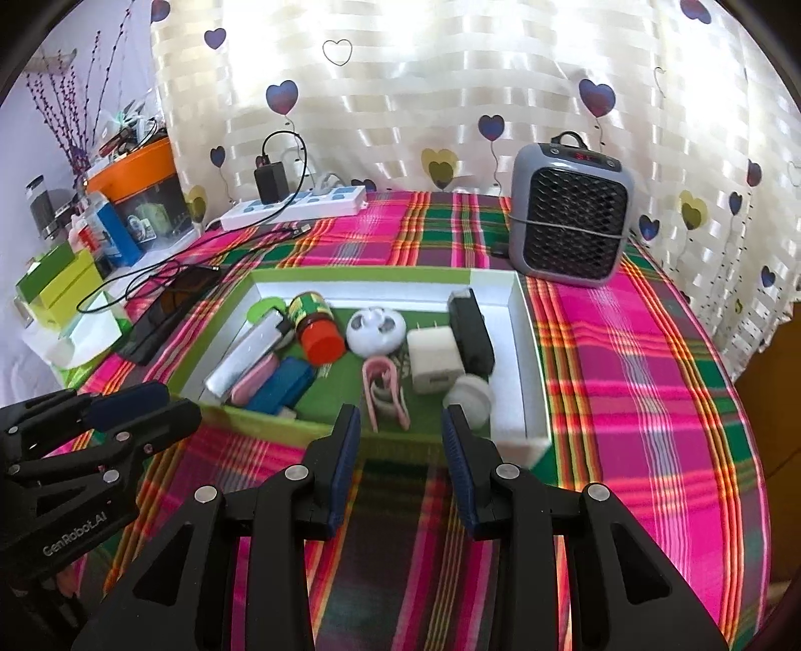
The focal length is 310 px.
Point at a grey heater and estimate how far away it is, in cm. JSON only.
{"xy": [571, 216], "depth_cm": 22.0}
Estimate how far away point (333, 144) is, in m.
0.444
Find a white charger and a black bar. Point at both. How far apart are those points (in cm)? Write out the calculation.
White charger: at (433, 361), depth: about 18.9 cm
Black bar: at (471, 336), depth: about 19.3 cm
Offset in the image plane: about 2.9 cm
Depth offset = 19.3 - 18.9 = 0.4 cm
Distance = sqrt(offset in the image plane^2 + depth offset^2) = sqrt(2.9^2 + 0.4^2) = 2.9 cm
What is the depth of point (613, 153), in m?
0.342
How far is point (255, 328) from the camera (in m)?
0.201
